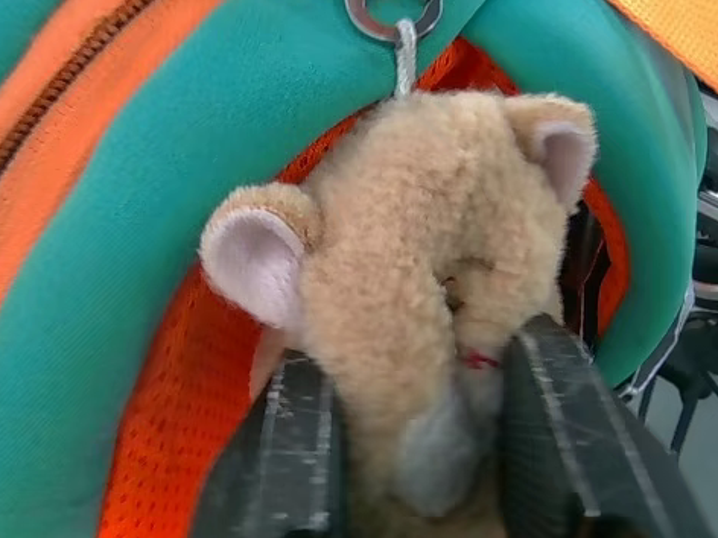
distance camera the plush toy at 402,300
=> 74mm
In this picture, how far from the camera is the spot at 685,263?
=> 114mm
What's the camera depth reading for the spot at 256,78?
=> 79mm
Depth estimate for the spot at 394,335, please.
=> 72mm
